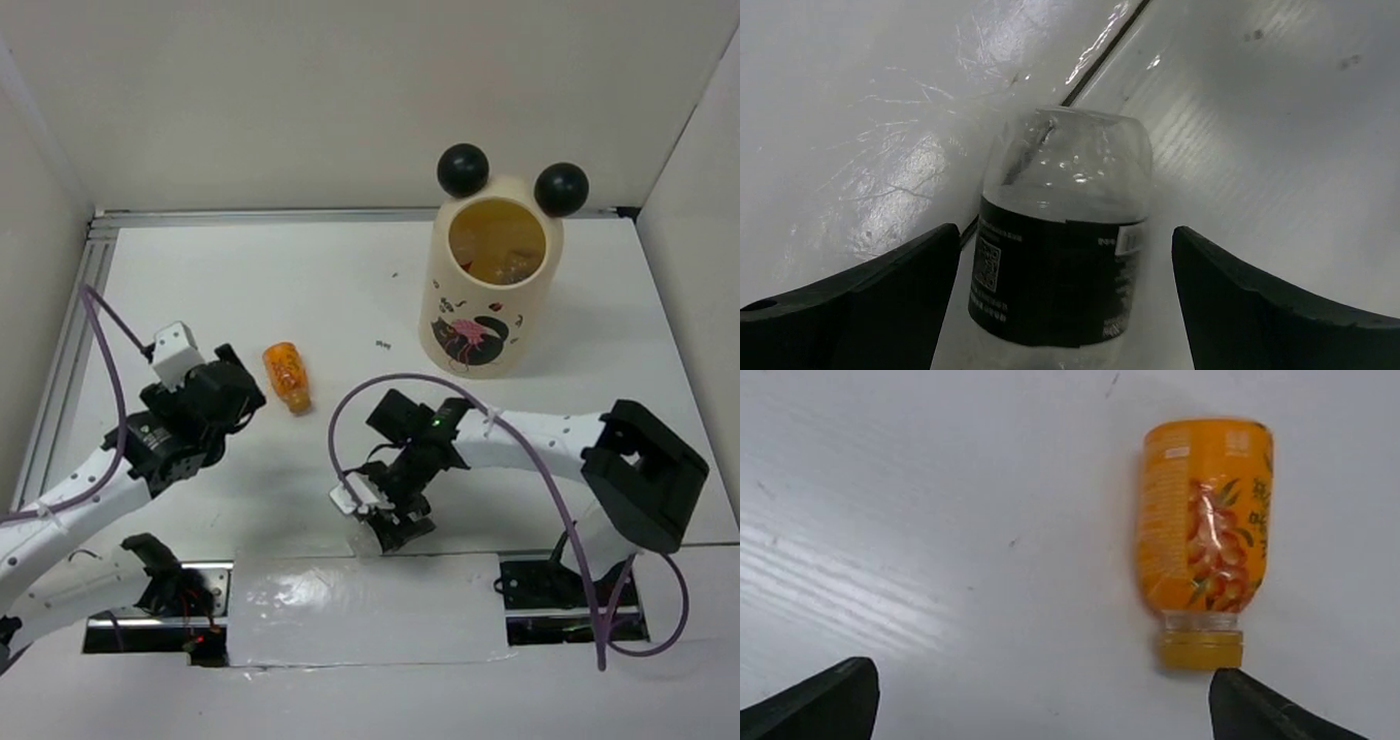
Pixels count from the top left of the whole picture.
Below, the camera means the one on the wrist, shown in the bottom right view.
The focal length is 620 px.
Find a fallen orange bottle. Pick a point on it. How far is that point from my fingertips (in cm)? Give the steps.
Where the fingertips would meet: at (1039, 678), depth ≈ 14.9 cm
Fallen orange bottle: at (1202, 533), depth ≈ 27.4 cm
Ahead = object depth − fingertip depth = 27.4 − 14.9 = 12.5 cm
Right of the fingertips ≈ 6.7 cm
Down from the fingertips ≈ -5.0 cm
Distance = √(ahead² + right² + down²) = √(12.5² + 6.7² + (-5.0)²) = 15.0 cm
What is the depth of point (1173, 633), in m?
0.29
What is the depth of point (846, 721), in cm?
13.1
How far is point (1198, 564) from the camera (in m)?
0.27
